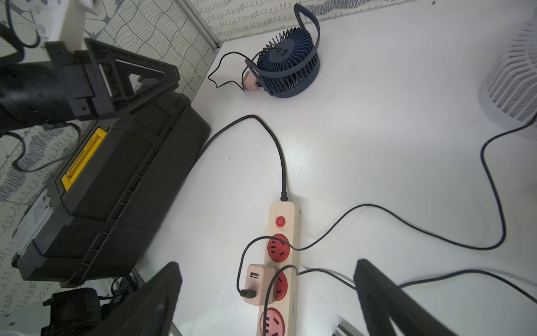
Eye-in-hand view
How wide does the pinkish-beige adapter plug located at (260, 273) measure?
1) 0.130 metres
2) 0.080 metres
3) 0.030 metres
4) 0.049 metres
3

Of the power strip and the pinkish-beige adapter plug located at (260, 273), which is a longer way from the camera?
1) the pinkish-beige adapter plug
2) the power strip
2

